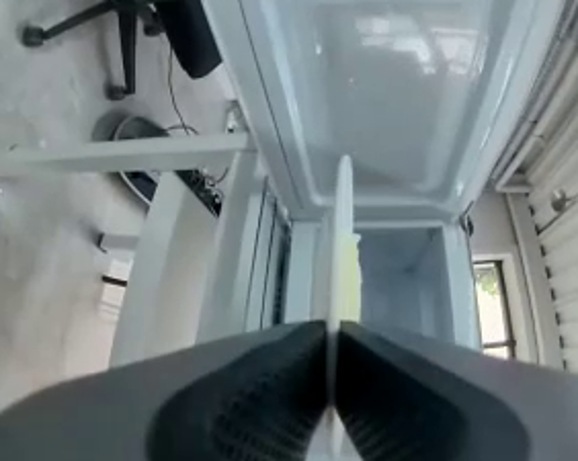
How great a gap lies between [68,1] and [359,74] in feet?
3.433

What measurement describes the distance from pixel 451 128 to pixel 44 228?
3.542ft

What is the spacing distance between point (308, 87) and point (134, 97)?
1.160m

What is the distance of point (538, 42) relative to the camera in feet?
0.456

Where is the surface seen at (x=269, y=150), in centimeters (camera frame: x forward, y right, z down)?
(28.7, -1.9, -7.6)

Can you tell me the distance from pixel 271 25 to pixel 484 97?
0.167 m

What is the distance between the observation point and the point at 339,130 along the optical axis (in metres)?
0.251

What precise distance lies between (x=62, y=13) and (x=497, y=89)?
111.7cm

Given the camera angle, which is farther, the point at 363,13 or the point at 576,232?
the point at 576,232

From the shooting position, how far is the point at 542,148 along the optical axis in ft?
7.491

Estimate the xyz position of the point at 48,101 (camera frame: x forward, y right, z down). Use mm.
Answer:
(752, -726, -342)

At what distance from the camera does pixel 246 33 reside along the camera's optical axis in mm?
184

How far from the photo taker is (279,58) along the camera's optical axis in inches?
7.79

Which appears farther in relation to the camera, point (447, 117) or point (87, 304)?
point (87, 304)

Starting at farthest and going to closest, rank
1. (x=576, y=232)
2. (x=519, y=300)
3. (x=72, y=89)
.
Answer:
1. (x=519, y=300)
2. (x=576, y=232)
3. (x=72, y=89)

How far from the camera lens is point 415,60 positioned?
17.8 centimetres

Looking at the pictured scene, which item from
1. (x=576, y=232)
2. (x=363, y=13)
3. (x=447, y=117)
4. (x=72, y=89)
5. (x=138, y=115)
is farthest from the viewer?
(x=576, y=232)

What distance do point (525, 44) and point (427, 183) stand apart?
166mm

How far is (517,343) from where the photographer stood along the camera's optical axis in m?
2.429

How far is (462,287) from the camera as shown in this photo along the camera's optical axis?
313mm

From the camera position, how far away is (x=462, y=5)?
135 millimetres

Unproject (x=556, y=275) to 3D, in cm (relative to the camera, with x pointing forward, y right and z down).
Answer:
(218.8, 232.3, 51.3)

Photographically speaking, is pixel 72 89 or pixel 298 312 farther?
pixel 72 89
